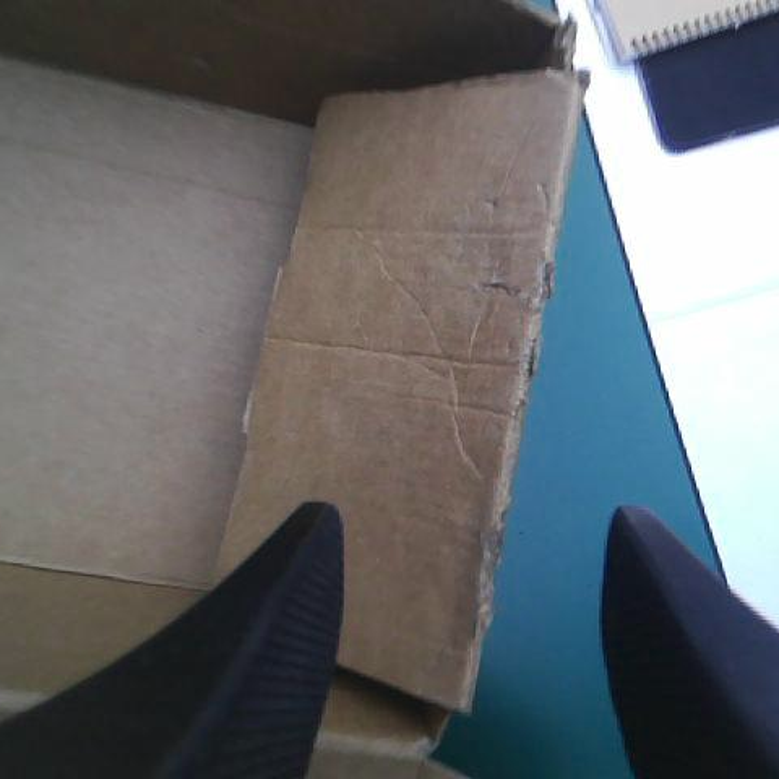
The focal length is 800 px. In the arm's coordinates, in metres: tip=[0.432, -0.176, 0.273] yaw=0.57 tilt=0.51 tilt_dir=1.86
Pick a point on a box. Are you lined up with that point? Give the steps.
Box: pixel (177, 372)
Going straight down, the gripper lands at: (408, 507)
Offset right in the image ≈ -0.082 m
Offset up in the image ≈ 0.046 m
Image right, in the arm's axes = (cos(yaw), sin(yaw)) = (cos(0.57), sin(0.57)) = (0.842, 0.540)
Image up, in the arm's axes = (-sin(yaw), cos(yaw)) = (-0.540, 0.842)
Move = offset right * image right + offset up * image up = -0.082 * (0.842, 0.540) + 0.046 * (-0.540, 0.842) = (-0.094, -0.006) m
Goal = tip + move = (0.432, -0.176) + (-0.094, -0.006) = (0.338, -0.182) m
Length of the move = sqrt((-0.094)^2 + (-0.006)^2) = 0.094 m
Lined up (within 0.02 m)? 0.094 >= 0.02, so no
